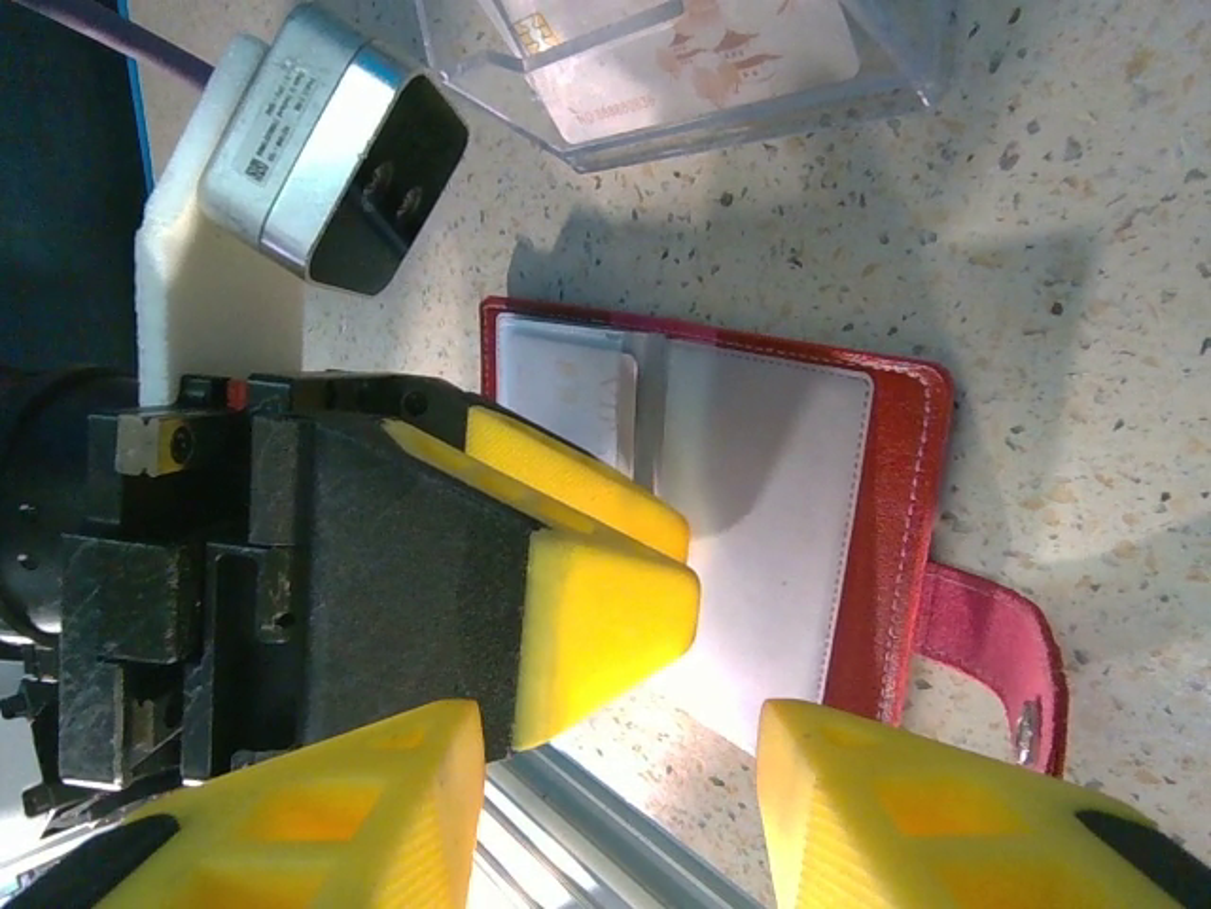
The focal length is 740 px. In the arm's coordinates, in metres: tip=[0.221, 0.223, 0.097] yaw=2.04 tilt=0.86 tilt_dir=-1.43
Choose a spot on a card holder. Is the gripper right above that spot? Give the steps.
Card holder: at (905, 605)
Where the gripper would land: (924, 574)
Offset right in the image ~ -0.003 m
Offset up in the image ~ -0.008 m
Image right, in the arm's axes = (cos(yaw), sin(yaw)) = (cos(2.04), sin(2.04)) = (-0.452, 0.892)
Image up, in the arm's axes = (-sin(yaw), cos(yaw)) = (-0.892, -0.452)
Move = offset right * image right + offset up * image up = -0.003 * (-0.452, 0.892) + (-0.008) * (-0.892, -0.452) = (0.008, 0.001) m
Target = tip + move = (0.221, 0.223) + (0.008, 0.001) = (0.229, 0.224) m
Length of the move = sqrt(0.008**2 + 0.001**2) = 0.008 m
Lined up (within 0.02 m)? 0.008 < 0.02, so yes
